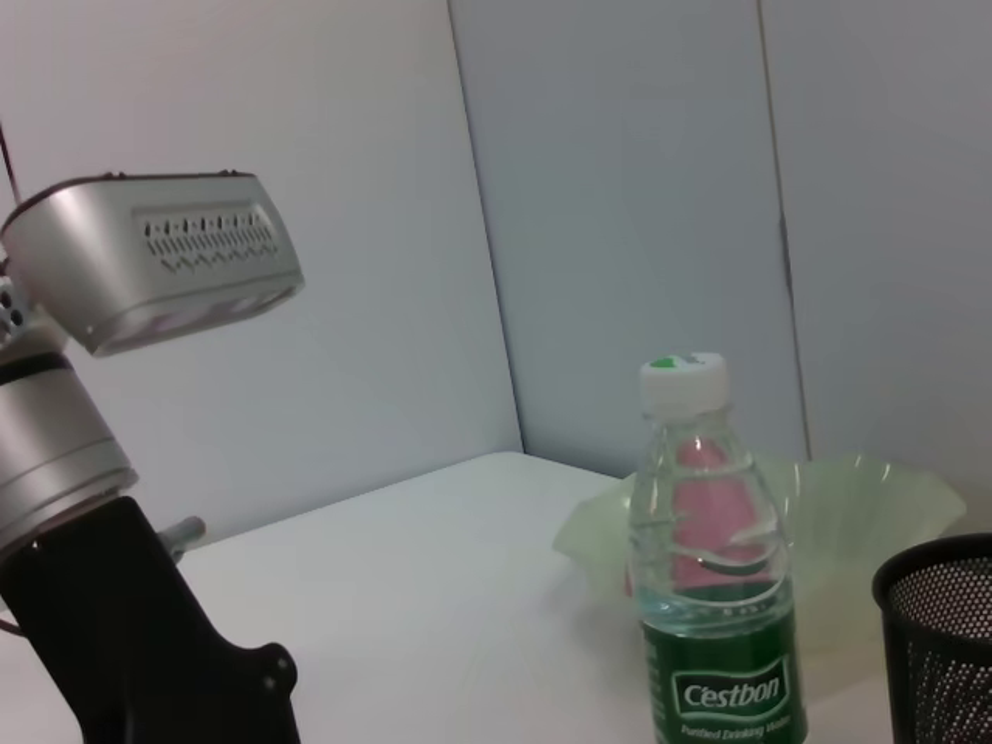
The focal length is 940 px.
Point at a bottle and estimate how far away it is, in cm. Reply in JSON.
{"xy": [713, 605], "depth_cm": 34.6}
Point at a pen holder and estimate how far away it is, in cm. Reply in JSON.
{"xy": [936, 636], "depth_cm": 27.9}
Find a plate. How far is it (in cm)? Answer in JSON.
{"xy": [868, 512], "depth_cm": 56.8}
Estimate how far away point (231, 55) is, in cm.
81.7
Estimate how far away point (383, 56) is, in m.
0.89
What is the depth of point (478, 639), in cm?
56.5
